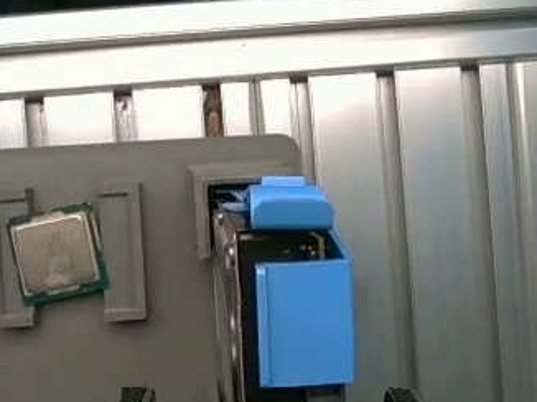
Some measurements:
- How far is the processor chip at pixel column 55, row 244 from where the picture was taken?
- 273 mm.
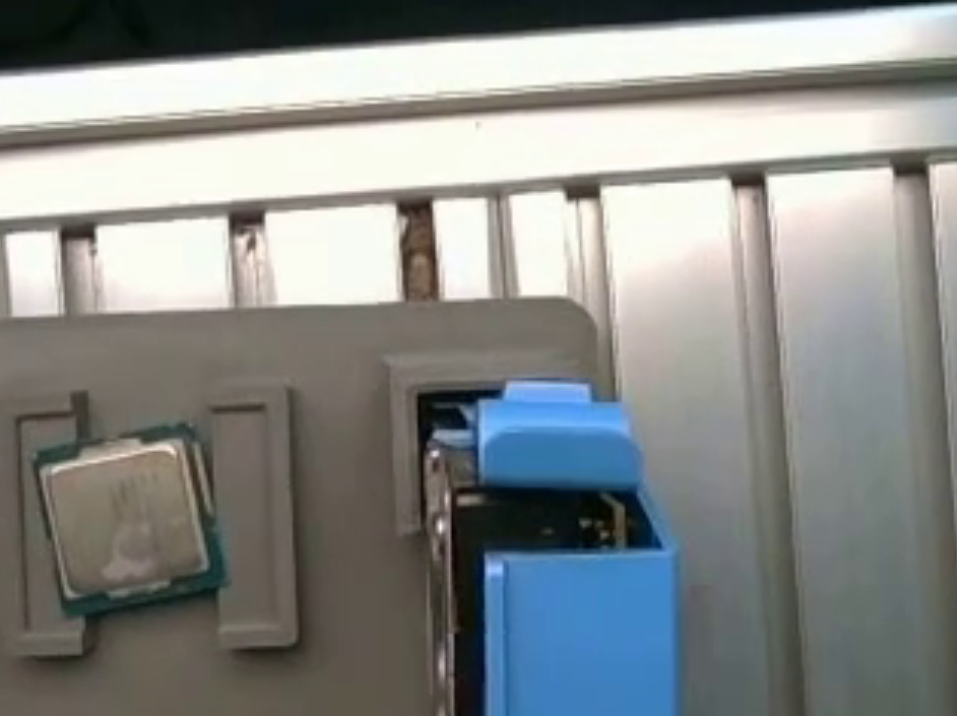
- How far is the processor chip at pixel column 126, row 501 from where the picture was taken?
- 266 mm.
